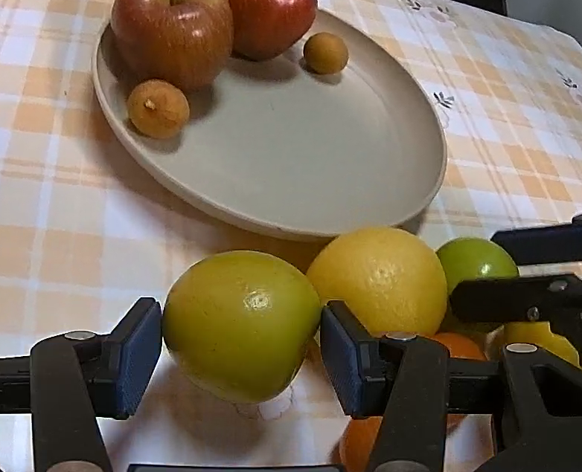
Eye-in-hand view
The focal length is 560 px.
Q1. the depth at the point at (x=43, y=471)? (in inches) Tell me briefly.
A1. Maybe 2.5 inches.

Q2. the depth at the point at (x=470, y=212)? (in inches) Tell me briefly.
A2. Maybe 12.7 inches.

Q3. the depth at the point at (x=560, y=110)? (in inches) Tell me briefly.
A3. Maybe 18.1 inches.

